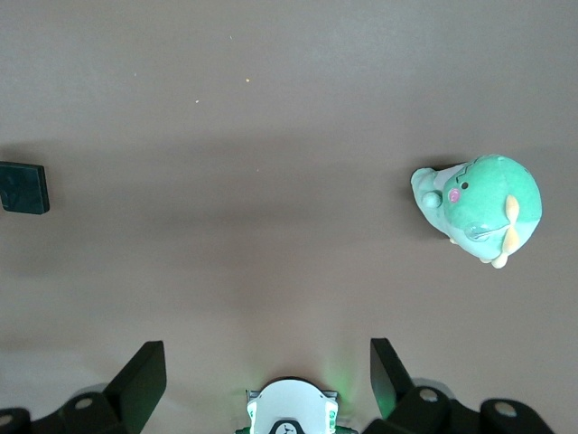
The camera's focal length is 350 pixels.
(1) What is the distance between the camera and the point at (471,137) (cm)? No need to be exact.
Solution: 52 cm
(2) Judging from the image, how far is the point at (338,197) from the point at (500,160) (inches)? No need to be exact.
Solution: 9 in
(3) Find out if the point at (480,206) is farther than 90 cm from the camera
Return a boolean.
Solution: False
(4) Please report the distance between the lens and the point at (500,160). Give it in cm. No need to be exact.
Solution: 38 cm
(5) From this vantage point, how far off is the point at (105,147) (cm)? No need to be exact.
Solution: 56 cm
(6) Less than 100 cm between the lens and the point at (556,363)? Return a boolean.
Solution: True
